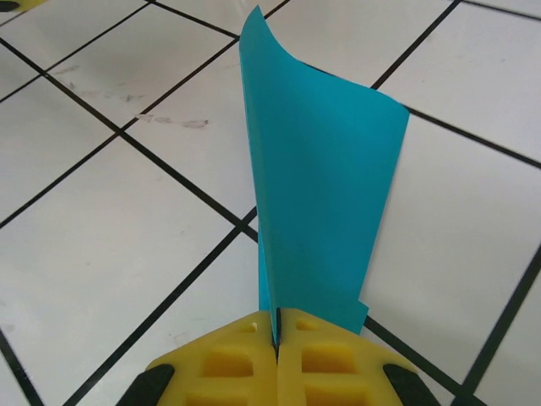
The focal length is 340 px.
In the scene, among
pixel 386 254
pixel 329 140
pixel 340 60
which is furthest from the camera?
pixel 340 60

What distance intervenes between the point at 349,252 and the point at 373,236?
0.51 inches

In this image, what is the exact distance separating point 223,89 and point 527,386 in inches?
7.46

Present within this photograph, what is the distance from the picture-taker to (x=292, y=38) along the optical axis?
212 mm

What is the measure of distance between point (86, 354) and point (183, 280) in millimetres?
45

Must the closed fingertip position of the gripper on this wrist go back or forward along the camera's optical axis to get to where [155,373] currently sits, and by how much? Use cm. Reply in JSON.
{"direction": "back", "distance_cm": 3.2}

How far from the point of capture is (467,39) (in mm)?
188

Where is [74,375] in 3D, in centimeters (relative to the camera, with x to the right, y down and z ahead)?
(-7.4, 6.4, 12.5)

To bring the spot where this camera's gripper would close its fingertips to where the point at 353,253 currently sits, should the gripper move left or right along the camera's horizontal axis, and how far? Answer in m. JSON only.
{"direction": "right", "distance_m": 0.031}

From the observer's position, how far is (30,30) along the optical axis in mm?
271

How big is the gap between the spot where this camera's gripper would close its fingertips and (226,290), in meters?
0.045

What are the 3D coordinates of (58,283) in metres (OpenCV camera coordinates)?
(-0.093, 0.034, 0.146)

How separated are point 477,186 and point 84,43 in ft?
0.904

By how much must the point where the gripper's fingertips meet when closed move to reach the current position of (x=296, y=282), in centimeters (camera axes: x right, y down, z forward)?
(0.7, -0.8, 2.1)

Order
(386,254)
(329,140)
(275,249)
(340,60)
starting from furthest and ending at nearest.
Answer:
(340,60), (329,140), (386,254), (275,249)

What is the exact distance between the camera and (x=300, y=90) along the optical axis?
0.166m

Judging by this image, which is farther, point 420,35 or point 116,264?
point 420,35

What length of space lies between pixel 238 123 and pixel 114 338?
0.387 feet

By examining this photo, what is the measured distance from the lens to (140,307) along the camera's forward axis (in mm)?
135

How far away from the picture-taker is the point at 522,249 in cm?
12.4

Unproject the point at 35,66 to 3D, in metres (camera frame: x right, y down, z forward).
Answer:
(-0.172, -0.102, 0.242)

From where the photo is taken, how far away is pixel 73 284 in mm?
145

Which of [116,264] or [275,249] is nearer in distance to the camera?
[275,249]

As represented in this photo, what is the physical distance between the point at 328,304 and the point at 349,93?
0.366ft

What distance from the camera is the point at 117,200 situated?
0.542 ft

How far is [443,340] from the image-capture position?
0.113 m
